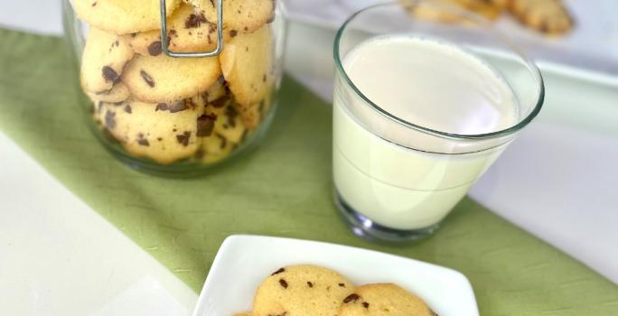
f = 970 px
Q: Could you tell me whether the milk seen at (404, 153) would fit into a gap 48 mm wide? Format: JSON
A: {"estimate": false}
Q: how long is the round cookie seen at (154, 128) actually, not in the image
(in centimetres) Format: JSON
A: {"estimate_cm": 5.0}
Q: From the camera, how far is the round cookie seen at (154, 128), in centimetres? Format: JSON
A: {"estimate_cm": 45.9}
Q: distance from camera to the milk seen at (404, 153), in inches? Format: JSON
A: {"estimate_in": 17.1}
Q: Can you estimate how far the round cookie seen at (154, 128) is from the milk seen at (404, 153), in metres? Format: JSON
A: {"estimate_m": 0.119}
